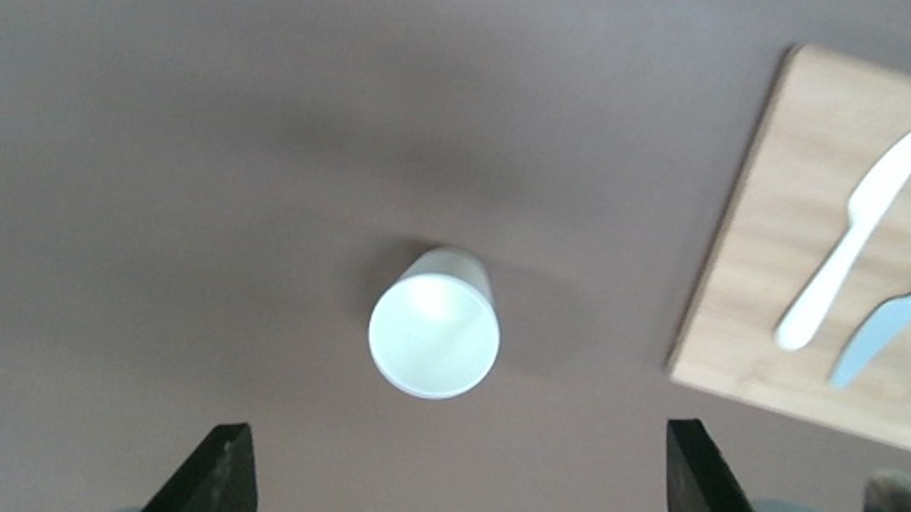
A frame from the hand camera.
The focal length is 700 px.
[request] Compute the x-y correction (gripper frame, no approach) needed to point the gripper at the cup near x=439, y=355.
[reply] left 27mm and down 76mm
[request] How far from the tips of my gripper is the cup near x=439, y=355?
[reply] approx. 261mm
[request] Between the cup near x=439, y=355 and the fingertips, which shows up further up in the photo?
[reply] the cup near x=439, y=355
